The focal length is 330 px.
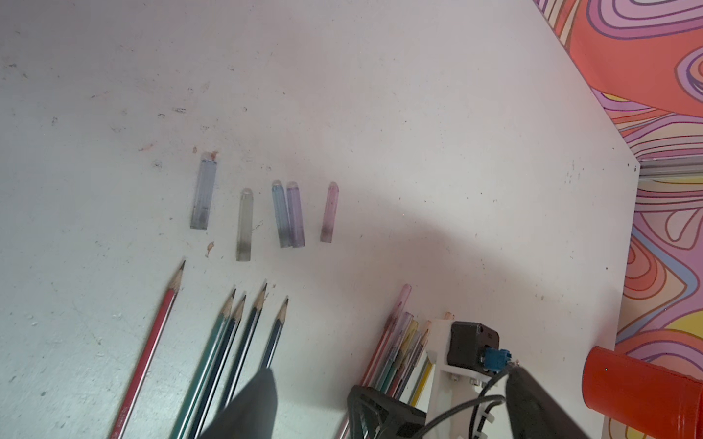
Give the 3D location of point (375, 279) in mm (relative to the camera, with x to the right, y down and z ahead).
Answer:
(26, 54, 326)

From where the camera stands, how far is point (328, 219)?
0.979 feet

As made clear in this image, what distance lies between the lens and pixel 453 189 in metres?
0.38

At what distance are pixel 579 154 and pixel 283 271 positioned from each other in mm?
549

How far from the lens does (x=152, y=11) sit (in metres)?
0.23

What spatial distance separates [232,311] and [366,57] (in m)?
0.24

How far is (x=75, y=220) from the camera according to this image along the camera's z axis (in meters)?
0.22

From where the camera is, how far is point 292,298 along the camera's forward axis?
28.6cm

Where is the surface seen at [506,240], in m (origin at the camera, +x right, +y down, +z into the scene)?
(0.217, 0.026, 0.433)

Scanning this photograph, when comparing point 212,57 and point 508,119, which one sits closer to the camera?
point 212,57

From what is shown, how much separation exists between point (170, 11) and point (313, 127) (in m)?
0.12

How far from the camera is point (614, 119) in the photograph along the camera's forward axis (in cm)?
63.5

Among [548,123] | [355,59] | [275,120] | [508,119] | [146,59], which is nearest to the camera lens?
[146,59]

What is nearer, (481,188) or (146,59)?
(146,59)

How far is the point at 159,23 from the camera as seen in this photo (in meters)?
0.23

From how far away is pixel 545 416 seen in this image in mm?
71

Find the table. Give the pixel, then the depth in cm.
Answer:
[70, 39], 21.3 cm

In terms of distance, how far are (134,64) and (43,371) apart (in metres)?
0.18
